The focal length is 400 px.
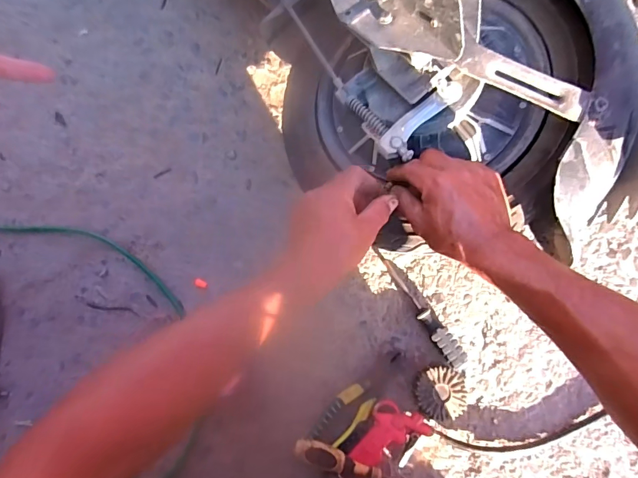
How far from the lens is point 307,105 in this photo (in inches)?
20.49

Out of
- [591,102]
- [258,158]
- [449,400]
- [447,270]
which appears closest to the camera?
[591,102]

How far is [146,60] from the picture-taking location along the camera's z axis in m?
0.738

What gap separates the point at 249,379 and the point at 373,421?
0.621ft

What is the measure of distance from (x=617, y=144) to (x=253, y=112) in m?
0.531

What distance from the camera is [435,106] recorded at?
41.7 centimetres

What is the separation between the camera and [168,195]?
679 millimetres

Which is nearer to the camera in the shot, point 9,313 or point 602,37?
point 602,37

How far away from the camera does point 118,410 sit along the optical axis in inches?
10.93

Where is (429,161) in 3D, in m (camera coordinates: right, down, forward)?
(0.114, -0.081, 0.416)

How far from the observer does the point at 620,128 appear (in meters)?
0.382

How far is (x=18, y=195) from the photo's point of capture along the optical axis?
0.687 m

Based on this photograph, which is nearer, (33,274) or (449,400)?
(449,400)

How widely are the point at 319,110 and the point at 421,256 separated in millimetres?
274

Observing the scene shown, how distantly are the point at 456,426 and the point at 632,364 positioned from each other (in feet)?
1.137

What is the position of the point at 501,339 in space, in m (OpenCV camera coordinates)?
(0.269, 0.148, 0.594)

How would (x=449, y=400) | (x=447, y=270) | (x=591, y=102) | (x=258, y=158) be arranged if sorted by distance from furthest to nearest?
(x=258, y=158) → (x=447, y=270) → (x=449, y=400) → (x=591, y=102)

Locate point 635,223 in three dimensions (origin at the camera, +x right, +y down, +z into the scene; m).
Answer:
(0.496, -0.024, 0.630)

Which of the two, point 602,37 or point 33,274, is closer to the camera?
point 602,37

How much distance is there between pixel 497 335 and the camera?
0.596 metres

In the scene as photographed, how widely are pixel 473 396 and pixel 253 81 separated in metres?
0.628

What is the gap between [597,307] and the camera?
0.303 m

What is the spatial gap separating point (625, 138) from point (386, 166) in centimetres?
23.3
